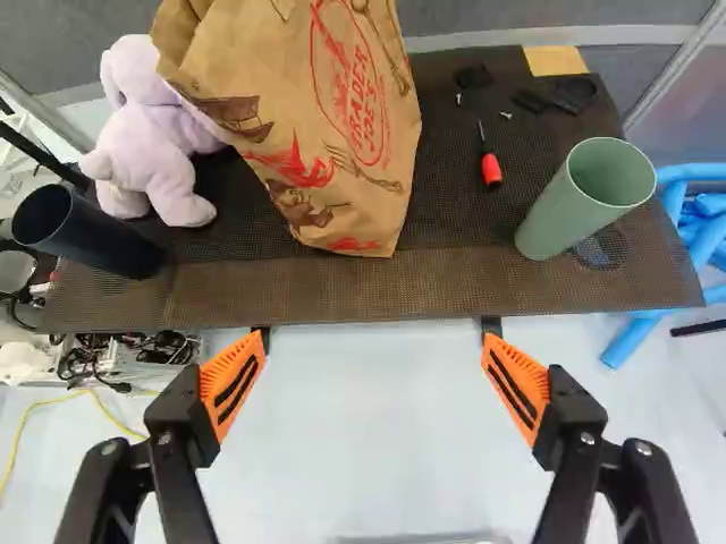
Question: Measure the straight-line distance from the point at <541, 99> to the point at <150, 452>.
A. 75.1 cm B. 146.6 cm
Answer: A.

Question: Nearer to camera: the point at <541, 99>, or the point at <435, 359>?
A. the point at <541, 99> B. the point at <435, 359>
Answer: A.

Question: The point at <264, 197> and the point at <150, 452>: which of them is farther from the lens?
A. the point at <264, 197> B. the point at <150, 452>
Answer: A.

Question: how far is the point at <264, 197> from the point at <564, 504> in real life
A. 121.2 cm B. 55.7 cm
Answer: B.

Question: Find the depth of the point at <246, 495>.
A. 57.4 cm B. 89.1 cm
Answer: B.

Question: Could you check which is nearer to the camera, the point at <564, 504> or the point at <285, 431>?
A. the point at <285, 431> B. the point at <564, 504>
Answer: B.

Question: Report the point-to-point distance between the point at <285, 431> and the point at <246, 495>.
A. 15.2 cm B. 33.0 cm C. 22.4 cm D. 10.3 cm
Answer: C.

